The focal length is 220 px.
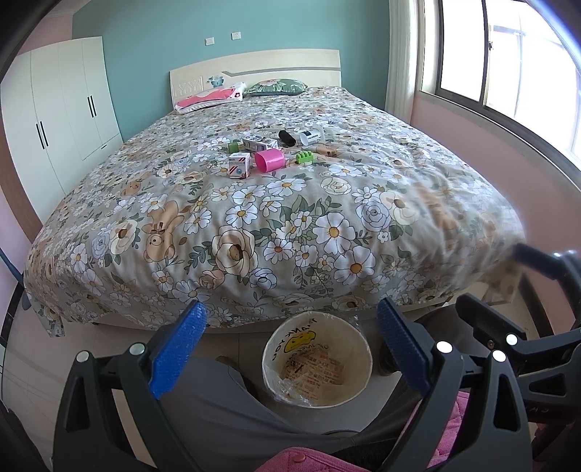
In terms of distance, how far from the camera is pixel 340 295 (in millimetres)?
467

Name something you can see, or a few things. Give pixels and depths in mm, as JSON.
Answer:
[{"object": "wide bed", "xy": [283, 225], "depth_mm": 404}]

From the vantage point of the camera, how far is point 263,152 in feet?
1.739

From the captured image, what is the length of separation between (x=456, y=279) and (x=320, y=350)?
0.472m

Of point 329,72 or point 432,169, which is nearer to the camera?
point 432,169

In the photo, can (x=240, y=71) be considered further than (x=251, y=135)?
Yes

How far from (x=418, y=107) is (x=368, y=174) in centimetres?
181.7

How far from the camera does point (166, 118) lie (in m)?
1.524

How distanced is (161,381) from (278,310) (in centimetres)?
45.9

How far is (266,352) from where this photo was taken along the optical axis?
1.542ft

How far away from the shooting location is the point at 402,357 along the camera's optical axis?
80mm

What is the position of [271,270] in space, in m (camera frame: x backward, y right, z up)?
(-0.398, -0.039, -0.053)

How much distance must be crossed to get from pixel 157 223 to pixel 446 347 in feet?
1.662

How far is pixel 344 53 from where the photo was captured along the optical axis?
65.83 inches

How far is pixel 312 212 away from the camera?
1.347ft

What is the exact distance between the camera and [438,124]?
1.377 meters

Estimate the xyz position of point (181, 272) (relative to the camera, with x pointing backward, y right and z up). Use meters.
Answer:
(-0.380, -0.212, -0.059)

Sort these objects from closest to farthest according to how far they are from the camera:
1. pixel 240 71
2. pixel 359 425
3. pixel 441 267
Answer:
pixel 441 267 < pixel 359 425 < pixel 240 71
